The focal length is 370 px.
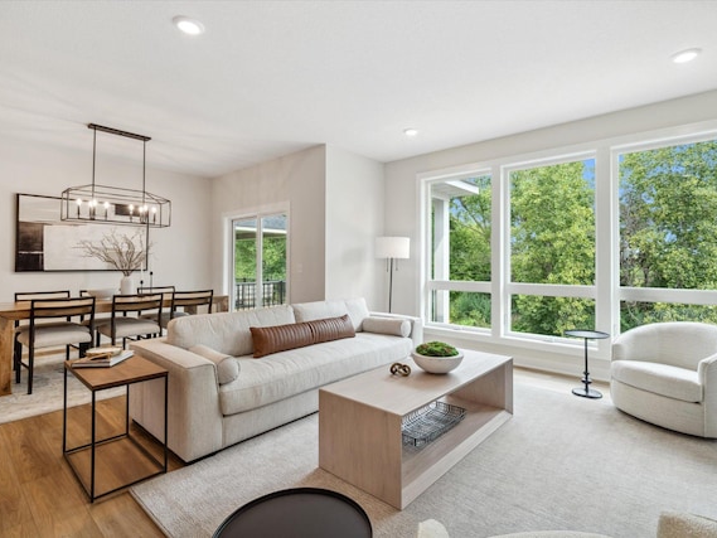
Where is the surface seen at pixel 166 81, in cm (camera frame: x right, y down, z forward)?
(-157, -154, 315)

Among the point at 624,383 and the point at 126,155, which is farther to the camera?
the point at 126,155

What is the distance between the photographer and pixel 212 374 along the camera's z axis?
2312 mm

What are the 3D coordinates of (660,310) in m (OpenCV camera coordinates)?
(2.89, 0.40, 3.46)

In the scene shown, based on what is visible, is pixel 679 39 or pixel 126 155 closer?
pixel 679 39

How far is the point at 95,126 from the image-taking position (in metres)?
4.21

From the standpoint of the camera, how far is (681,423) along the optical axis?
247 cm

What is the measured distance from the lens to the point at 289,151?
5139mm

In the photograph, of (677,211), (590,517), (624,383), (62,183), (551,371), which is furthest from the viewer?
(62,183)

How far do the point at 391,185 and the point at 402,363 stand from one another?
135 inches

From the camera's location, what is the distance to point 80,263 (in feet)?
17.2

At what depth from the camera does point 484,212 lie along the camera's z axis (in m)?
4.62

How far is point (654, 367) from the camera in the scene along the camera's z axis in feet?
9.03

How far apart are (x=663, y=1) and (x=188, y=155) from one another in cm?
520

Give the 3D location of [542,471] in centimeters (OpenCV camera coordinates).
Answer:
(105, 116, 209)

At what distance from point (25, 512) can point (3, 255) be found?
418cm

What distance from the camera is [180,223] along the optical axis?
629 centimetres

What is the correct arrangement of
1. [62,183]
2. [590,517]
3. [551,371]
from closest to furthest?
[590,517] < [551,371] < [62,183]

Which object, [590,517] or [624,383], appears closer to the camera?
[590,517]

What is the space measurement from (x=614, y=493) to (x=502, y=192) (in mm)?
3275

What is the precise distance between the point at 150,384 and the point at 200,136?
3097mm

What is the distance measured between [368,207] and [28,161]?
4.31 m

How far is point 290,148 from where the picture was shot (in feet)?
16.3
